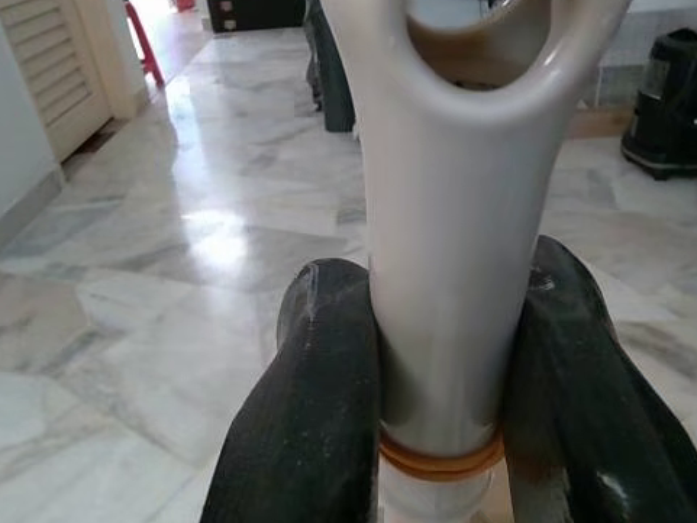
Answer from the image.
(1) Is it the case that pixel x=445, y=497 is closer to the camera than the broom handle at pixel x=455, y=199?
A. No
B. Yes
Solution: A
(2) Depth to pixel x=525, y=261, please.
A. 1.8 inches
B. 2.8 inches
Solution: B
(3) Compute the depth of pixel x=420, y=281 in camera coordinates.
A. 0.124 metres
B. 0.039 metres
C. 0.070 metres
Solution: C
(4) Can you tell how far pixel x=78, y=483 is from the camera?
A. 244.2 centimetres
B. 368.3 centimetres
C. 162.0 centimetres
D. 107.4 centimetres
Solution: D
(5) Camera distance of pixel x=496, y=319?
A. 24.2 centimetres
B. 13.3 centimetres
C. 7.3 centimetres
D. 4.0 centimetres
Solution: C
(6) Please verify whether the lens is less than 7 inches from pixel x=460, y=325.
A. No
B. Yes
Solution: B
